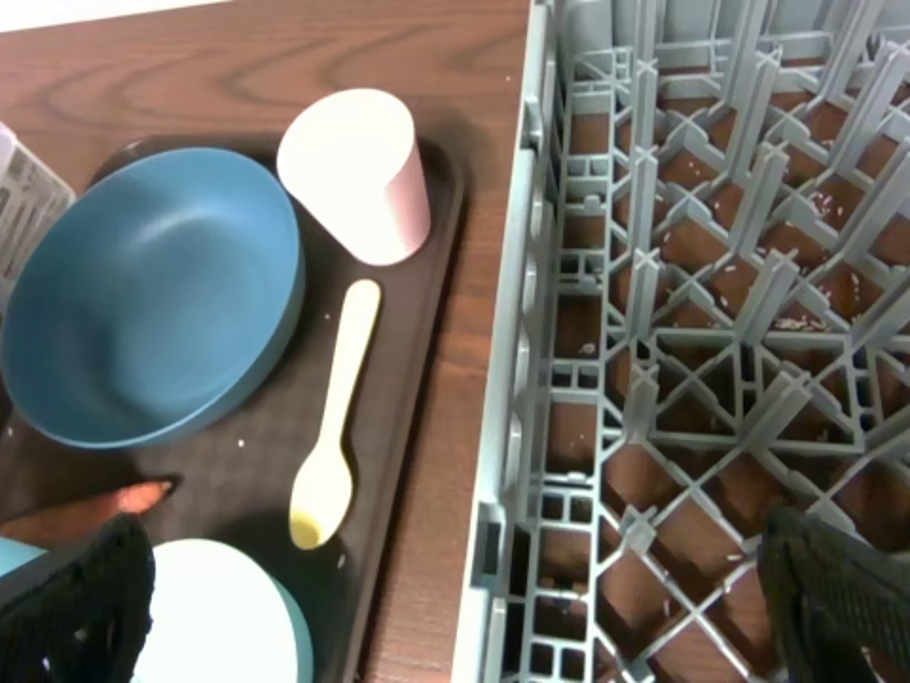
Judging by the image, how wide do you think the pink cup is in millimetres?
=> roughly 71 millimetres
